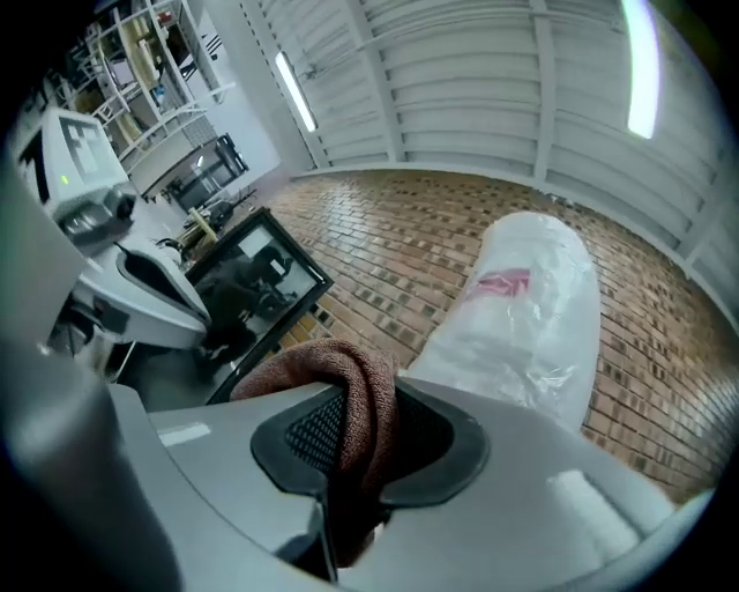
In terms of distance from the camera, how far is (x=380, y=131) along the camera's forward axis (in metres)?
1.663

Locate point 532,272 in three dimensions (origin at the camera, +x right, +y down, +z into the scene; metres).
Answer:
(0.203, -0.025, 0.173)

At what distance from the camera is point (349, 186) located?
1.547 meters

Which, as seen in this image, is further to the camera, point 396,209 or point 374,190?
point 374,190

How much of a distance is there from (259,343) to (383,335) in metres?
0.425

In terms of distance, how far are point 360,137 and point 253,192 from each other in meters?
2.160

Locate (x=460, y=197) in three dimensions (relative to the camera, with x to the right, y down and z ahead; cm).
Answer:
(56.5, -61.0, 96.9)

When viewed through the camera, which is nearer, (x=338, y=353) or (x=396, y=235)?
(x=338, y=353)

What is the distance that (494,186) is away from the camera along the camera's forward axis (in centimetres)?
96.7

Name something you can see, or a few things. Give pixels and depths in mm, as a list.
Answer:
- plastic bag (525, 312): 150 mm
- cloth (360, 399): 82 mm

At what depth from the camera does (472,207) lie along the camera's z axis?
878 millimetres

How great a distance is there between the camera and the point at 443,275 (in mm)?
666

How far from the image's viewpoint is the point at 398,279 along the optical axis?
2.350 feet

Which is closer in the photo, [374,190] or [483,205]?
[483,205]

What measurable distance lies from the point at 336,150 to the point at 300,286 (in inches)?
112.24

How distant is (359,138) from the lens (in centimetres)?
190.1

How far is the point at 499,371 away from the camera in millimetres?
134

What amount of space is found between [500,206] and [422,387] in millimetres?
1184
